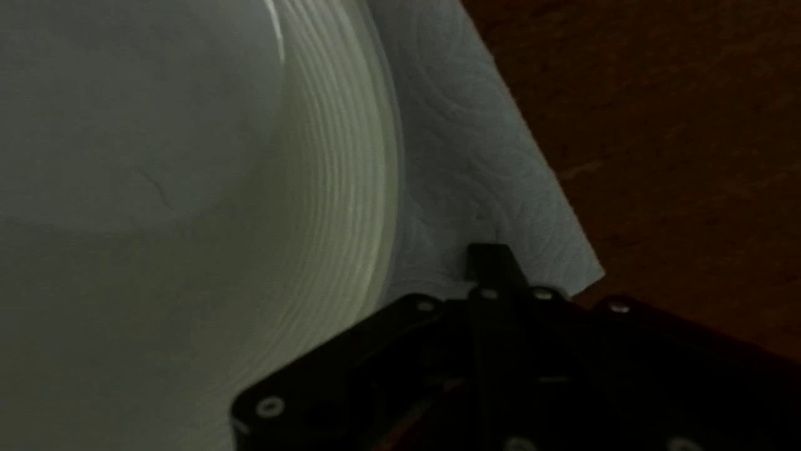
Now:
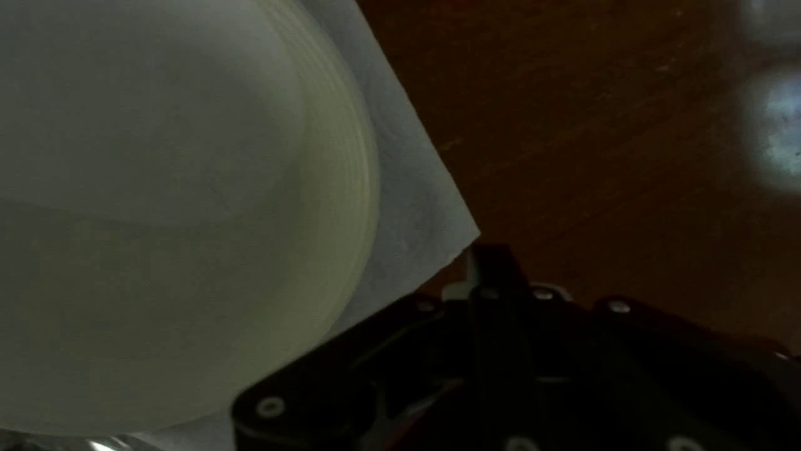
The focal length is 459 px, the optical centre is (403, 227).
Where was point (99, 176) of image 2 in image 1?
[31, 176]
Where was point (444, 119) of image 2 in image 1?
[575, 123]
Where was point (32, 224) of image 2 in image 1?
out of view
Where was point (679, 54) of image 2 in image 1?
out of view
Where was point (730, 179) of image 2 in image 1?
out of view
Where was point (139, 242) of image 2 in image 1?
[84, 272]
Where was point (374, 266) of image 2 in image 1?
hidden
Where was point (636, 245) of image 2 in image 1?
out of view
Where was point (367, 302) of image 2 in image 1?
hidden
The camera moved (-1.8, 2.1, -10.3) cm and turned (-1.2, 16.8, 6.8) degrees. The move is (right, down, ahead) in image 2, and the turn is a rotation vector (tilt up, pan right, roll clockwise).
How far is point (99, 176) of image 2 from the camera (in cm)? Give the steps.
Match in image 1: (31, 176)
Lens distortion: small
Without the rotation = (31, 176) rotated by (1.2, -16.8, -6.8) degrees = (-280, 216)
Shift in x = -280 − 99 = -379 px
Pixels from centre = -280 − 403 = -683 px
Depth = (focal length × move right − pixels from centre × move ahead) / shift = (459 × (-1.8) − (-683) × (-10.3)) / (-379) = (-826.2 − 7034.9) / (-379) = -7861.1 / (-379) = 20.7 cm
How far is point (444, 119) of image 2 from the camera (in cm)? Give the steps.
Match in image 1: (575, 123)
Lens distortion: small
Without the rotation = (575, 123) rotated by (1.2, -16.8, -6.8) degrees = (421, 108)
Shift in x = 421 − 444 = -23 px
Pixels from centre = 421 − 403 = 18 px
Depth = (focal length × move right − pixels from centre × move ahead) / shift = (459 × (-1.8) − 18 × (-10.3)) / (-23) = (-826.2 − (-185.4)) / (-23) = -640.8 / (-23) = 27.9 cm
